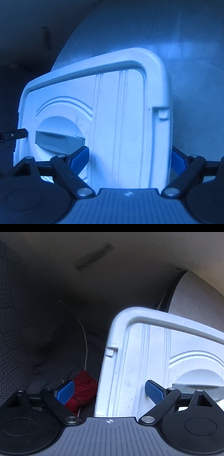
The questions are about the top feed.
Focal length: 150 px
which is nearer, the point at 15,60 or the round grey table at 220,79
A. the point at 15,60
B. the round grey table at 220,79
B
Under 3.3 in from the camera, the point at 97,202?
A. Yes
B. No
A
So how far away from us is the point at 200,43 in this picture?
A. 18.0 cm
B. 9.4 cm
A
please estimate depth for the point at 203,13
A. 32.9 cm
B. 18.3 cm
B
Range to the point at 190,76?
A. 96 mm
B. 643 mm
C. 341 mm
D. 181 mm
D
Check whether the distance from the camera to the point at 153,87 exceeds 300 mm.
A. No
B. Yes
A
